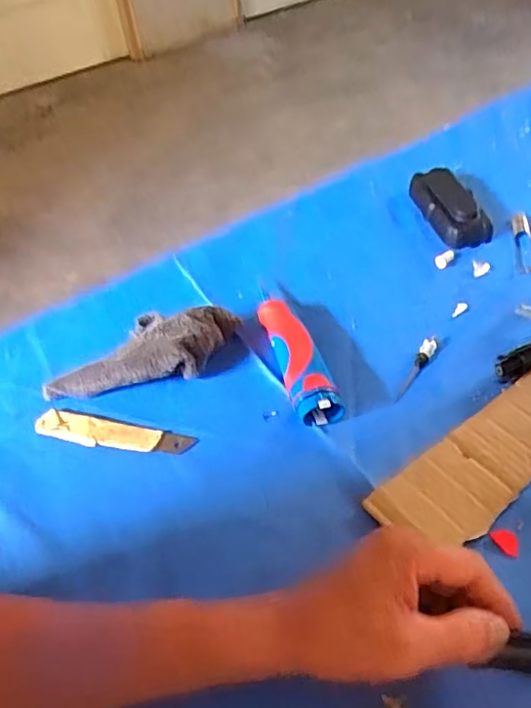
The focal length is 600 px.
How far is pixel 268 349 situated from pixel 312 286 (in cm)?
8.1

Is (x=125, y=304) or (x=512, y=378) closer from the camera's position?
(x=512, y=378)

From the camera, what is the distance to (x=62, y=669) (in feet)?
0.958

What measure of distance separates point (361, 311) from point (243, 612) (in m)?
0.305

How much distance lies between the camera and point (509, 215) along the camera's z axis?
0.611 metres

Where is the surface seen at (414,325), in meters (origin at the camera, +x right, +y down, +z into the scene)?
(0.128, -0.023, 0.511)

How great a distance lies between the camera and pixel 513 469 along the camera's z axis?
1.318ft

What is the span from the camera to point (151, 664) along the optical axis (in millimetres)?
294

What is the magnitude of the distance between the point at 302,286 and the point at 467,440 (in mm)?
216

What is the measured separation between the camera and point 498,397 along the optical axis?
1.475 feet

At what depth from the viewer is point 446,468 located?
40.4 centimetres

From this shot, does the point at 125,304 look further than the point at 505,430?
Yes

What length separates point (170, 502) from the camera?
1.383 ft

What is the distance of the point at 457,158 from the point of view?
690 millimetres

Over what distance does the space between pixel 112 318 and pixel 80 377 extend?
0.264 ft

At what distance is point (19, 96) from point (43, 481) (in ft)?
7.808

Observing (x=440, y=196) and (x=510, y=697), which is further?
(x=440, y=196)

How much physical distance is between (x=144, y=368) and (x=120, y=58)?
2.339 m

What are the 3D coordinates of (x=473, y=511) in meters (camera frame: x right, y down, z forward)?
(0.142, 0.107, 0.382)

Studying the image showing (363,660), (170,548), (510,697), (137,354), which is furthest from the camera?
(137,354)

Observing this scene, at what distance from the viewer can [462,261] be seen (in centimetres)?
57.7

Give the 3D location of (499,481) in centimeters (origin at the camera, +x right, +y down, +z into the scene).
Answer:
(16.4, 8.9, 39.4)

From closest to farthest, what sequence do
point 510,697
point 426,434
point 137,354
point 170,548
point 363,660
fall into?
1. point 363,660
2. point 510,697
3. point 170,548
4. point 426,434
5. point 137,354
